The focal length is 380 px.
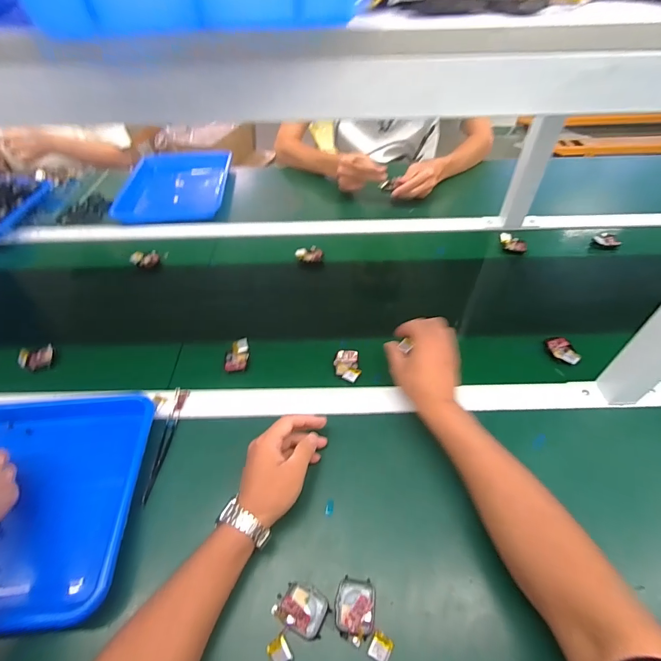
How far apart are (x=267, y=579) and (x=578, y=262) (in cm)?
79.4

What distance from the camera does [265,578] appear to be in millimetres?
389

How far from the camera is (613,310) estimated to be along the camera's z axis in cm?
72.0

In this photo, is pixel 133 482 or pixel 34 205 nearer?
pixel 133 482

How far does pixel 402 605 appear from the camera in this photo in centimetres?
37.7

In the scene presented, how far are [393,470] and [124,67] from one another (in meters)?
0.466

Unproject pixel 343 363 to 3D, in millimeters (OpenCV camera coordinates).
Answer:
(20, 50, 573)

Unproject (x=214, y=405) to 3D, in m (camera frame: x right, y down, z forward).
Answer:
(-0.164, 0.107, 0.533)

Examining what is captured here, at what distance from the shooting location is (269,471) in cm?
40.2

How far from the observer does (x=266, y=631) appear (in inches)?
14.16

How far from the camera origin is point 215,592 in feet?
1.149

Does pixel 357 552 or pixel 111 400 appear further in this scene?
pixel 111 400

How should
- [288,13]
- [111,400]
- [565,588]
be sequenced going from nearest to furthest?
[288,13] → [565,588] → [111,400]

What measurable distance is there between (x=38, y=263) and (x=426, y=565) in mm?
988

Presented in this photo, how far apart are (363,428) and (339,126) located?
0.902m

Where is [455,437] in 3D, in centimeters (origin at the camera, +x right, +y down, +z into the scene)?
(14.1, 12.0, 42.2)

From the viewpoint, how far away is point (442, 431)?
43.3 centimetres

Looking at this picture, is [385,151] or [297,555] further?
[385,151]

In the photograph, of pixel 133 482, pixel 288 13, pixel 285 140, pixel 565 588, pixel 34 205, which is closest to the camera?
pixel 288 13

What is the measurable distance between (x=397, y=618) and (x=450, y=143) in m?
1.187

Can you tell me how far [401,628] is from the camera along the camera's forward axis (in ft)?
1.196

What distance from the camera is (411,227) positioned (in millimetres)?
810

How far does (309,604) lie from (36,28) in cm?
50.1
